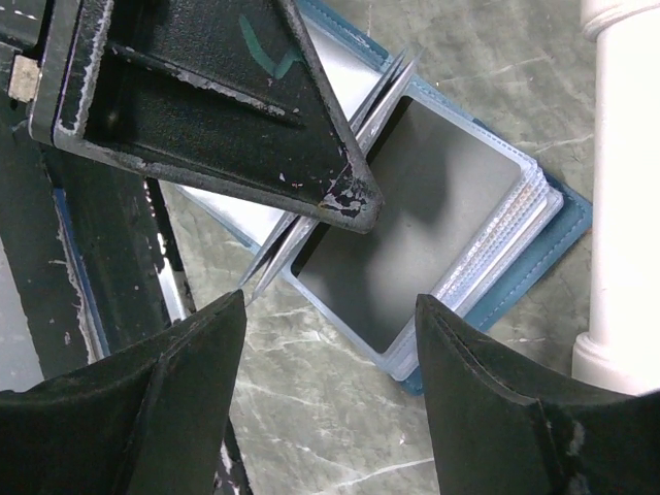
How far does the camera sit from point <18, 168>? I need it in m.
Approximately 0.270 metres.
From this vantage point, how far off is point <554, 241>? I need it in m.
Somewhere near 0.164 metres.
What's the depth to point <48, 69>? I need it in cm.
It's about 9.0 centimetres away.
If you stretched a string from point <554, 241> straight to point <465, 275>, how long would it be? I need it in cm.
Around 3.8 centimetres.
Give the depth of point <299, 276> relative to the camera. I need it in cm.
19.0 centimetres.
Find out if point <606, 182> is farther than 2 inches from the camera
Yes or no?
yes
